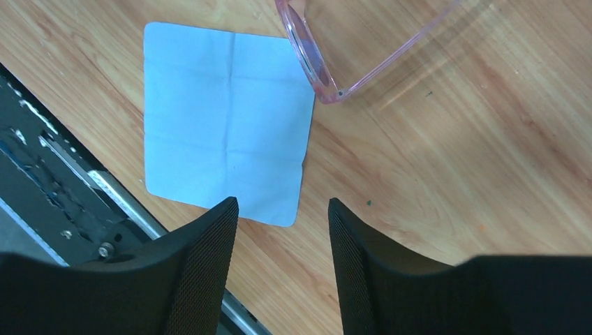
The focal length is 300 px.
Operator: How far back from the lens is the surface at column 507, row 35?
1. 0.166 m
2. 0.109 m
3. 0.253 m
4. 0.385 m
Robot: 1.
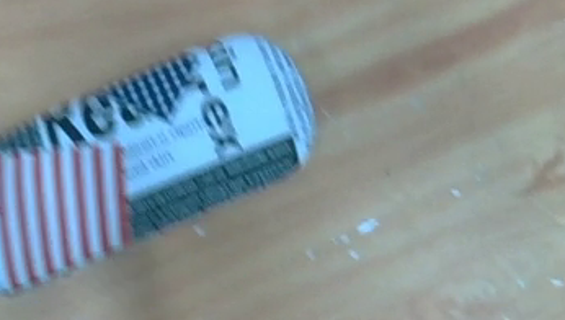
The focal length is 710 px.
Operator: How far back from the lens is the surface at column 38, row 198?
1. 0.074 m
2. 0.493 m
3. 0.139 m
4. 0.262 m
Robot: 4.
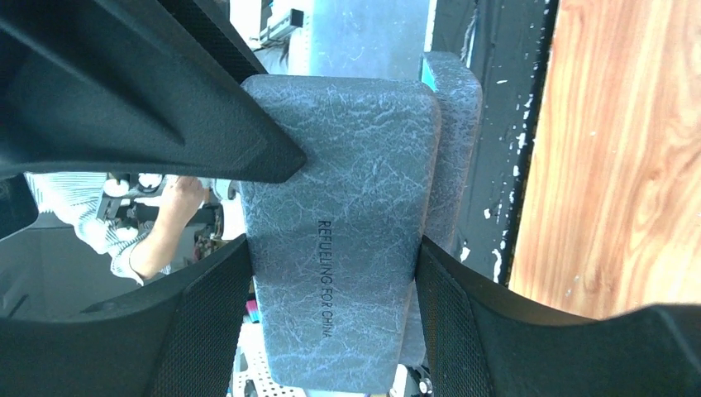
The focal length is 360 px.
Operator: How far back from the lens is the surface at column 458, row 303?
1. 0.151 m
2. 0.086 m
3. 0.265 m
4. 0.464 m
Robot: 2.
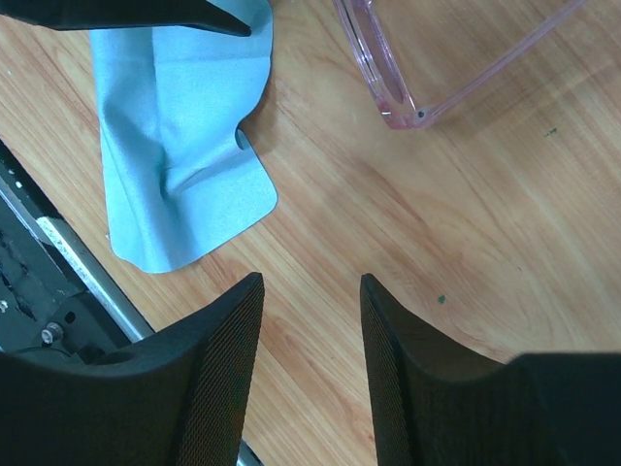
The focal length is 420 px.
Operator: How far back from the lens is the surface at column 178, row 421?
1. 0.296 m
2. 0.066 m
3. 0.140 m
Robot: 2.
